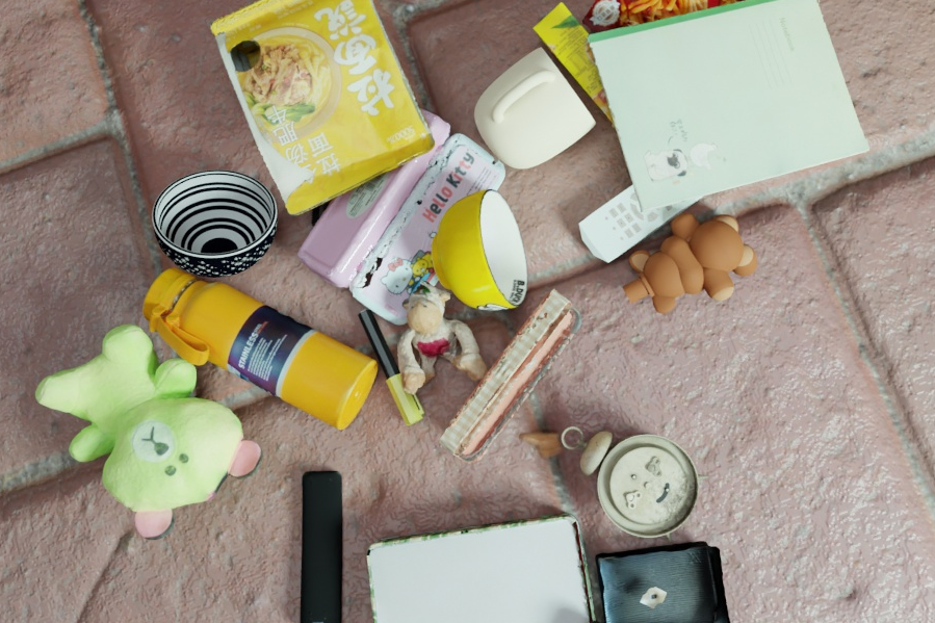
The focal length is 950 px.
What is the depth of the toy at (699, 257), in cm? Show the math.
Edges: (628, 261), (757, 261)
Physical size ≈ 12.6 cm
Size in the image = 757 - 628 = 129 px
Distance from the camera = focal length × physical size / size in the image = 950 × 12.6 / 129 = 92.8 cm
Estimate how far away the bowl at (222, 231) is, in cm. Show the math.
Edges: (151, 222), (278, 222)
Physical size ≈ 12.8 cm
Size in the image = 278 - 151 = 127 px
Distance from the camera = focal length × physical size / size in the image = 950 × 12.8 / 127 = 95.7 cm
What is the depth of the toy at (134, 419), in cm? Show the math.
Edges: (102, 340), (214, 495)
Physical size ≈ 18.6 cm
Size in the image = √((214 - 102)² + (495 - 340)²) = 191 px
Distance from the camera = focal length × physical size / size in the image = 950 × 18.6 / 191 = 92.5 cm
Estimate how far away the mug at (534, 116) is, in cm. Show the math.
Edges: (487, 147), (572, 85)
Physical size ≈ 10.3 cm
Size in the image = √((572 - 487)² + (147 - 85)²) = 105 px
Distance from the camera = focal length × physical size / size in the image = 950 × 10.3 / 105 = 93.2 cm
